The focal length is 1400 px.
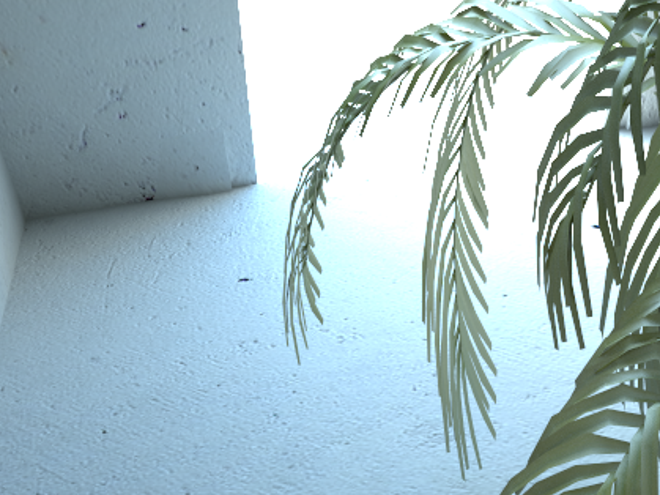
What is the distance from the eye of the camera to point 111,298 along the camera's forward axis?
2180 mm

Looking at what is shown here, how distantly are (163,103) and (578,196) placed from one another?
1.53 metres

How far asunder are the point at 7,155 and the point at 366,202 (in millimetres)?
615

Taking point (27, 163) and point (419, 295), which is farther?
point (27, 163)

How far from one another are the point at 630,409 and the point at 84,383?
731mm

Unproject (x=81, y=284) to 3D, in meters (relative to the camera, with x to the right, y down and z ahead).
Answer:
(-0.39, 0.06, 2.25)

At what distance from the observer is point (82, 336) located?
81.3 inches

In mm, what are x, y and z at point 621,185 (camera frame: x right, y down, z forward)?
(184, -39, 874)

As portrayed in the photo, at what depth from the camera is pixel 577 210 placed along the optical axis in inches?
35.3

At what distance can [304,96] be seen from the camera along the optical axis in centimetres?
289

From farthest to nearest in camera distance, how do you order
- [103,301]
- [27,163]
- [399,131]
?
[399,131] > [27,163] > [103,301]

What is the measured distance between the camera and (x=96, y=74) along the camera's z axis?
226 centimetres

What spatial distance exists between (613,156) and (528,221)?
1.40 metres

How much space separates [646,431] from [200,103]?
160 centimetres

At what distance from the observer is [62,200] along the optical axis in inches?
99.8

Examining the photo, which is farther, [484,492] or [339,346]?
[339,346]

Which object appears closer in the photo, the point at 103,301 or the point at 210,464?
the point at 210,464

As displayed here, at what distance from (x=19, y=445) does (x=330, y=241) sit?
26.7 inches

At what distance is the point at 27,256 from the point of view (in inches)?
94.2

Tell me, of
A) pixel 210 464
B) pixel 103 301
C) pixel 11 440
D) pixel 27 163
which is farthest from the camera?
pixel 27 163

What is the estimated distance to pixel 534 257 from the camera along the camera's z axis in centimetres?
213

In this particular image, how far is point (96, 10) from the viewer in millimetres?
2130

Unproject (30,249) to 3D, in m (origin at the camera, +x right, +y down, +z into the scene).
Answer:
(-0.51, 0.00, 2.42)
